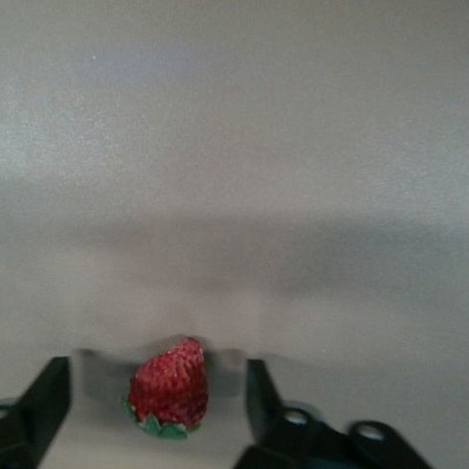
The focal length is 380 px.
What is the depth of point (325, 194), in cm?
14.8
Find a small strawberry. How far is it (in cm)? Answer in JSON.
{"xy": [165, 403], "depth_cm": 14.0}
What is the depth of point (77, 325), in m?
0.160
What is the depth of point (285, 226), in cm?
15.0
